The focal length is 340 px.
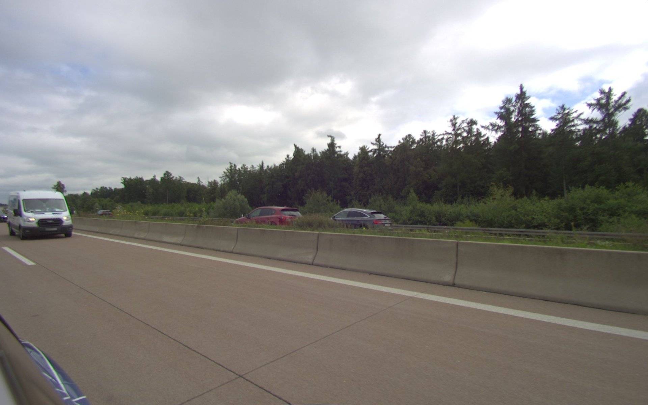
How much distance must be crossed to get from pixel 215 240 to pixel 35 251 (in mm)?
6444

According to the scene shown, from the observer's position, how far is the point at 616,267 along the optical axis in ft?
15.7

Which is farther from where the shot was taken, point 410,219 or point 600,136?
point 600,136

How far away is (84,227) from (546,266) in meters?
25.7

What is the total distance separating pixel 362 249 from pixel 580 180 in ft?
251

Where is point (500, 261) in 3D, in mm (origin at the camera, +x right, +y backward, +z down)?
(3107, -5767, 1006)

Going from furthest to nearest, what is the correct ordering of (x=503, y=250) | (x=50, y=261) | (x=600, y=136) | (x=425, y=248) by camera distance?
1. (x=600, y=136)
2. (x=50, y=261)
3. (x=425, y=248)
4. (x=503, y=250)

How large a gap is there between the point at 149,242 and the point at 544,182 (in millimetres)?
84000

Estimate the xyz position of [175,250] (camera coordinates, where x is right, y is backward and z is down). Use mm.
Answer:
(-5035, -11828, 1664)

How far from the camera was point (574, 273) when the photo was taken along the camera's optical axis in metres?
5.08

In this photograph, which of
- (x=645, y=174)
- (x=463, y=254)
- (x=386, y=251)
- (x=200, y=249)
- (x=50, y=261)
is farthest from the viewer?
(x=645, y=174)

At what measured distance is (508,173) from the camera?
244 feet

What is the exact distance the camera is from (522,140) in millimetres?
74306

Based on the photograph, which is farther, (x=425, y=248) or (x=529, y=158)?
(x=529, y=158)

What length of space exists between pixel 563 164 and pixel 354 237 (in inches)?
3035

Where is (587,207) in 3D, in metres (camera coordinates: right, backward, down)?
(29.26, -36.75, 0.63)

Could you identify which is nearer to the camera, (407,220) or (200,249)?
(200,249)

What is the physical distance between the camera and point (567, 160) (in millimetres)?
66518

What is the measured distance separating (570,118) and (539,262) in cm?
8019

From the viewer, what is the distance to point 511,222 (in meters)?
41.9

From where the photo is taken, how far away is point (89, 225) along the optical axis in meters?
21.8

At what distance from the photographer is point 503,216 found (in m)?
42.4

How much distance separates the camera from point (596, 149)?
200 feet
